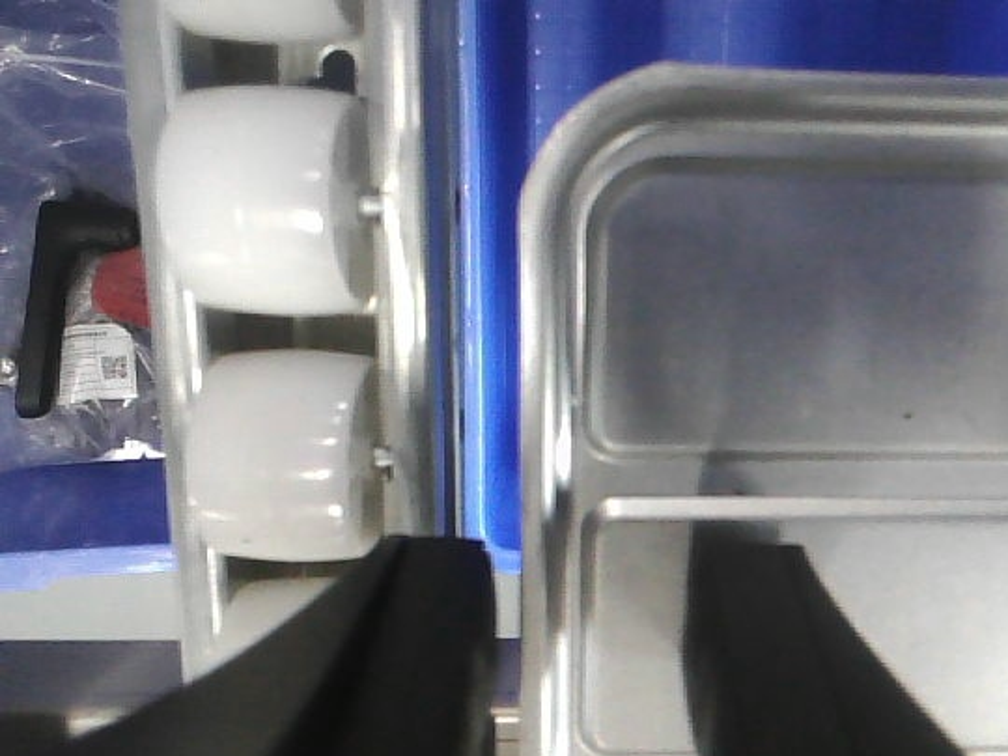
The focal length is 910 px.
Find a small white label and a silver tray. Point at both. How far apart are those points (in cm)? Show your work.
Small white label: at (98, 350), depth ~ 58.7 cm
Silver tray: at (865, 318), depth ~ 11.8 cm
Offset across the image ~ 34.3 cm
Depth offset = 58.7 - 11.8 = 46.9 cm
Straight-line distance = sqrt(offset across the image**2 + depth offset**2) = sqrt(34.3**2 + 46.9**2) = 58.1 cm
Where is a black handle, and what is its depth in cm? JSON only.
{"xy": [60, 232], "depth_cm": 57.1}
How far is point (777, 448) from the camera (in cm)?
11.9
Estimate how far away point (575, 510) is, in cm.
11.8
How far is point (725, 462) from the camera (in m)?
0.119
